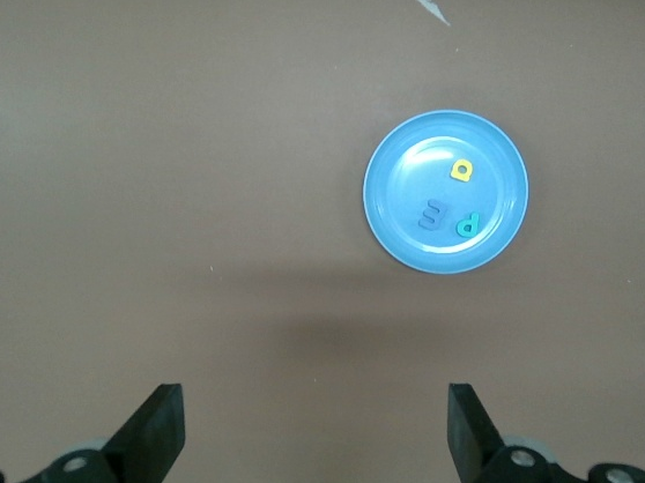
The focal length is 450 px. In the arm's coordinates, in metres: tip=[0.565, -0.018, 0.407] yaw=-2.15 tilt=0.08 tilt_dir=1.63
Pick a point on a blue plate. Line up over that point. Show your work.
Blue plate: pixel (446, 176)
Where the gripper would land: (357, 230)
Error right in the image ≈ 0.111 m
Error up in the image ≈ 0.066 m
Image right, in the arm's axes = (cos(yaw), sin(yaw)) = (cos(-2.15), sin(-2.15)) = (-0.547, -0.837)
Image up, in the arm's axes = (-sin(yaw), cos(yaw)) = (0.837, -0.547)
Move = error right · image right + error up · image up = 0.111 · (-0.547, -0.837) + 0.066 · (0.837, -0.547) = (-0.005, -0.129) m
Target = tip + move = (0.565, -0.018) + (-0.005, -0.129) = (0.560, -0.147) m
Length of the move = √((-0.005)² + (-0.129)²) = 0.129 m
Lined up before moving (within 0.02 m)? 0.129 ≥ 0.02, so no
